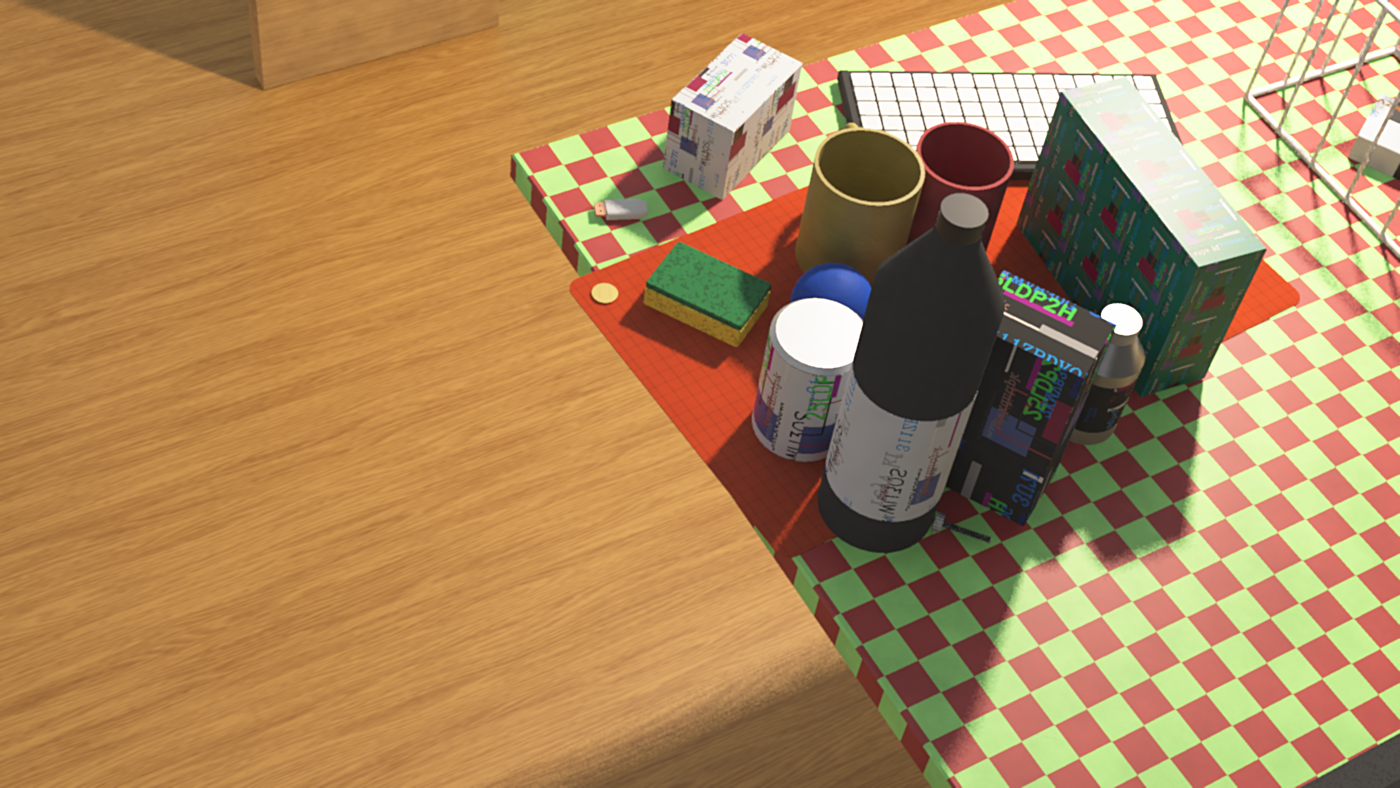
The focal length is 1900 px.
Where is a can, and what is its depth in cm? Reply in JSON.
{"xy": [804, 378], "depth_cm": 136.3}
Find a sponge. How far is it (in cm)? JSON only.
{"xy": [707, 293], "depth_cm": 150.4}
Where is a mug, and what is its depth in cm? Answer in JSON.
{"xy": [851, 220], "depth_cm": 149.3}
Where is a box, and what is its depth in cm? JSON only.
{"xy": [1028, 399], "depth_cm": 133.1}
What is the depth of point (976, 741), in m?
1.303
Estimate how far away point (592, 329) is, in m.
2.724
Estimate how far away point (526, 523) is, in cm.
249.6
